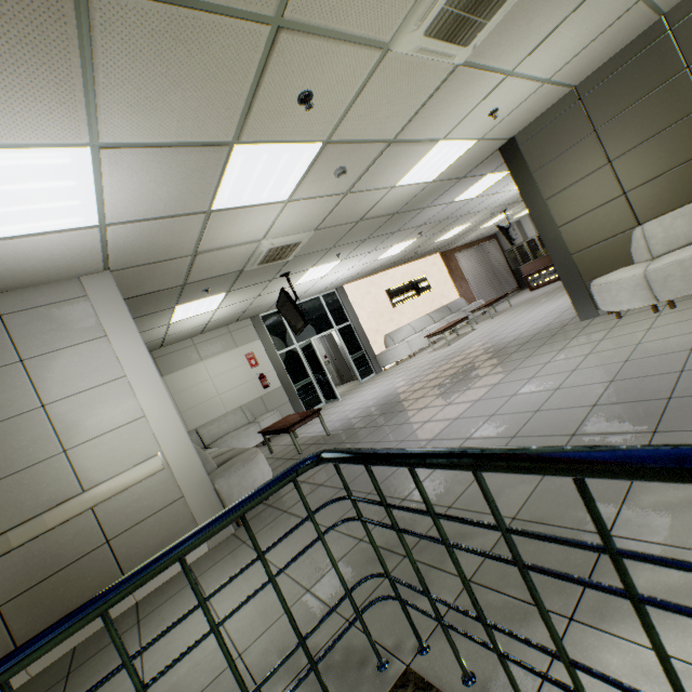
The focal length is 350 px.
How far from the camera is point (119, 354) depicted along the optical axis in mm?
3785

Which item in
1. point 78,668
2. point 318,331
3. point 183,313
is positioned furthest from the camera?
point 318,331

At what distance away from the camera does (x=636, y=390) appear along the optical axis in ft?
9.36

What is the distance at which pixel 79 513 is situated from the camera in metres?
3.28

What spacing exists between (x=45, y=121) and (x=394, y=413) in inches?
202

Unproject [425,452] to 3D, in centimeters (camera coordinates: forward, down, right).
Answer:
(103, 32, 24)

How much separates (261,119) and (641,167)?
203 inches

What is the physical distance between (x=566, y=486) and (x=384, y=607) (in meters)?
1.30

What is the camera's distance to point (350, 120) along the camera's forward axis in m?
3.31

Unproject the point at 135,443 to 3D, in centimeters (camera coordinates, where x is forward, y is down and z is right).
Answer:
(369, 104, -224)

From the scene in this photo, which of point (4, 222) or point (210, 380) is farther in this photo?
point (210, 380)

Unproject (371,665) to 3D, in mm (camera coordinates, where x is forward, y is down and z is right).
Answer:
(1582, 1461, 116)

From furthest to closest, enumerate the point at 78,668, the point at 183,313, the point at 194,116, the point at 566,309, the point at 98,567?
1. the point at 566,309
2. the point at 183,313
3. the point at 98,567
4. the point at 78,668
5. the point at 194,116

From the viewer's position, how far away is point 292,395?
33.2 ft

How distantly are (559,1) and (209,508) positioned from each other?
599cm

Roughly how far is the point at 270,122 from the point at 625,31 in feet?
14.8

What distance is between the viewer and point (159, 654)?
2385 mm

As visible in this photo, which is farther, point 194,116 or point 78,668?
point 78,668

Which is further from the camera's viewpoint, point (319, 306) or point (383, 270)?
point (383, 270)

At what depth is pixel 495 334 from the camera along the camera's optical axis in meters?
8.62

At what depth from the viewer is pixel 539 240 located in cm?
1667

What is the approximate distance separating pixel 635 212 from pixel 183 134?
5862 millimetres

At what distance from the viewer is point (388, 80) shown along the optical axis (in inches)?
119
